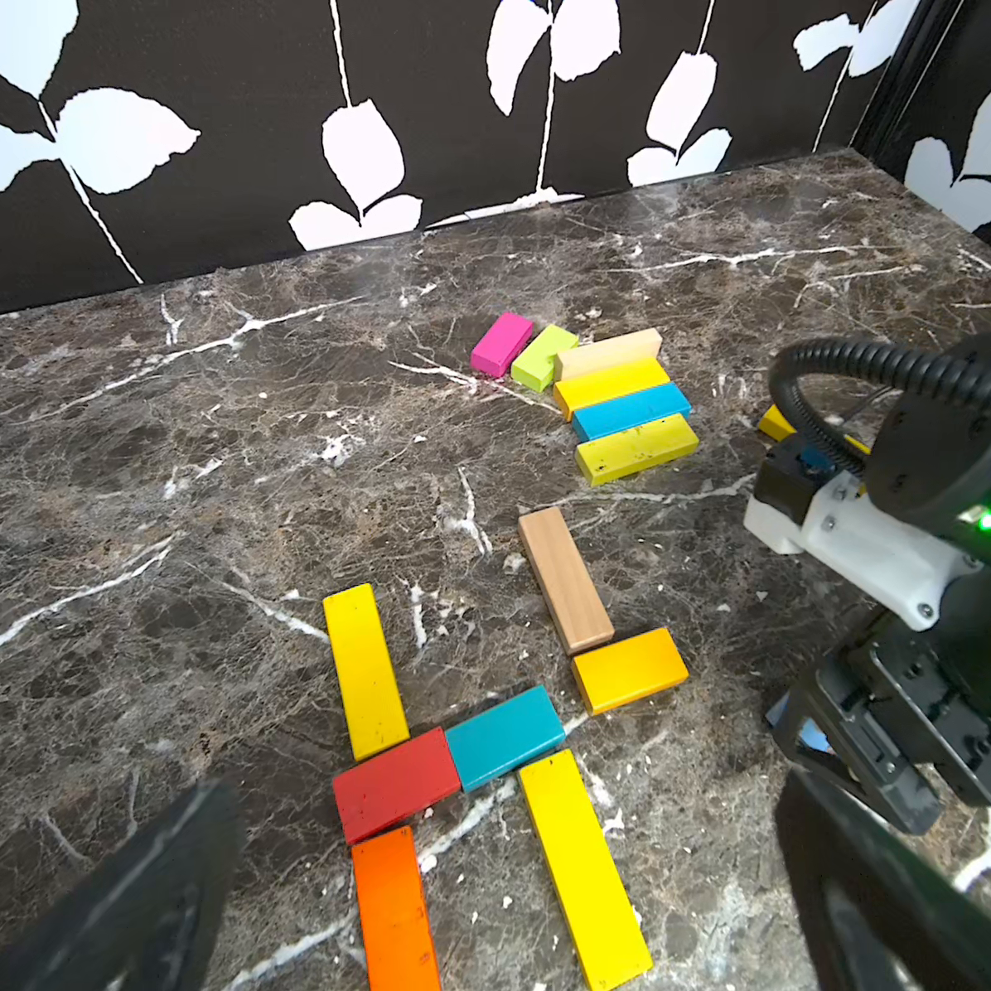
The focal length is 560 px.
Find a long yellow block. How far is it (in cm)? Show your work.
Pixel: (610, 944)
Endpoints: (554, 883), (612, 861)
Span in pixels = √((612 - 554)² + (883 - 861)²) = 62 px
Actual span ≈ 2.9 cm
Distance = focal length · actual span / span in pixels = 560 · 2.9 / 62 = 26.2 cm
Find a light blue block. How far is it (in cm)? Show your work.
Pixel: (510, 733)
Endpoints: (454, 762), (555, 713)
Span in pixels = √((555 - 454)² + (762 - 713)²) = 112 px
Actual span ≈ 5.8 cm
Distance = focal length · actual span / span in pixels = 560 · 5.8 / 112 = 29.0 cm
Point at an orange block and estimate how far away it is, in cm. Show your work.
Pixel: (400, 950)
Endpoints: (360, 919), (426, 909)
Span in pixels = √((426 - 360)² + (919 - 909)²) = 67 px
Actual span ≈ 3.0 cm
Distance = focal length · actual span / span in pixels = 560 · 3.0 / 67 = 25.1 cm
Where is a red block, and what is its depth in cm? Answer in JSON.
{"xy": [400, 781], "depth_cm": 28.1}
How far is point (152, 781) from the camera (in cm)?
29.2
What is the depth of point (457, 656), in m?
0.334
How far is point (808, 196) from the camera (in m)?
0.645
